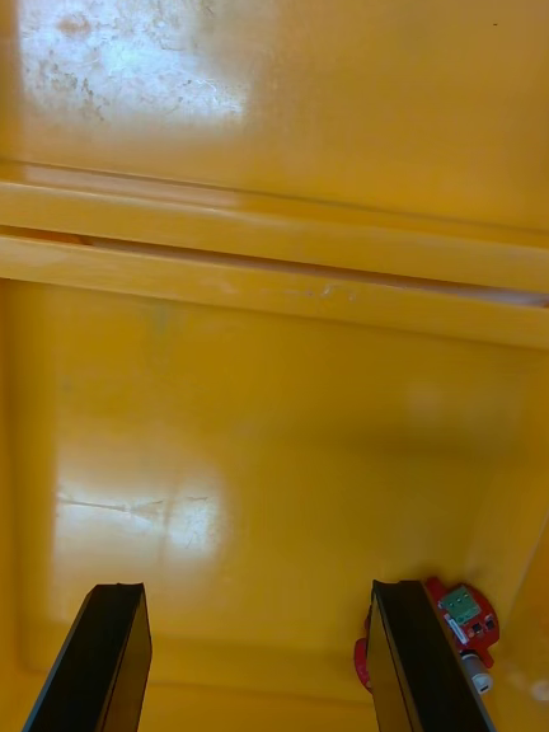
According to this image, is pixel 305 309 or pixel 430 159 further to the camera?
pixel 430 159

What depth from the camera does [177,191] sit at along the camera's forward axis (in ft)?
0.712

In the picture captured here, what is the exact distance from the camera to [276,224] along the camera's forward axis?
0.169 m

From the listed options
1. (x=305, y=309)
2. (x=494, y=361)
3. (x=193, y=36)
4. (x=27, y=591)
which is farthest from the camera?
(x=27, y=591)

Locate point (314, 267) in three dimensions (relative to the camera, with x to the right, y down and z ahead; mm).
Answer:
(14, -34, 175)

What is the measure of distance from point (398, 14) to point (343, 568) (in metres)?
0.278

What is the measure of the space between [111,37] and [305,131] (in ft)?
0.292

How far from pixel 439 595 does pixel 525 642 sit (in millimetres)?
61

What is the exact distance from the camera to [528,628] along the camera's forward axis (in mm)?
296

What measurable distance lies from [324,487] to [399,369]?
77 millimetres

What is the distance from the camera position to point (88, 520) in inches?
11.11

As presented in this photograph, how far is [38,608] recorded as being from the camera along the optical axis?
30.4 cm

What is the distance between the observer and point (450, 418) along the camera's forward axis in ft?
0.857

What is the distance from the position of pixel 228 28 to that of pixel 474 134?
0.372 feet

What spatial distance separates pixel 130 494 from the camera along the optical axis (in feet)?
0.906

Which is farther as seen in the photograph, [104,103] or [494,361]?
[494,361]

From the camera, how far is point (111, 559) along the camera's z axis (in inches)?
11.47

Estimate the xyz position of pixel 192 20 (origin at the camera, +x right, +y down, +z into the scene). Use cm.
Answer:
(-3.4, -14.1, 20.1)

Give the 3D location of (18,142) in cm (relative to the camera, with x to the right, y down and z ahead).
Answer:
(-11.3, -9.9, 21.5)

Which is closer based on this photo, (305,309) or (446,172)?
(305,309)

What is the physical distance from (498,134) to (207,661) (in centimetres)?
33.9

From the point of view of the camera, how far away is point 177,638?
1.025 ft

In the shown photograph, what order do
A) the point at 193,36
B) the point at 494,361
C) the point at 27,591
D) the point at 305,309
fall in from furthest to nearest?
the point at 27,591
the point at 494,361
the point at 193,36
the point at 305,309
